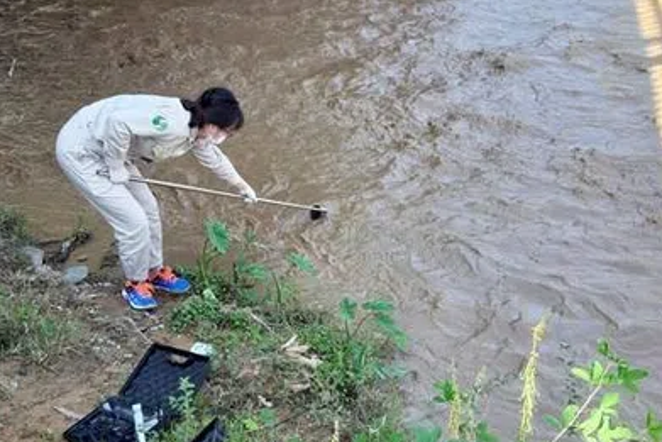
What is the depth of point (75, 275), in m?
4.63
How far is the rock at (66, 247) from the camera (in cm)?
496.5
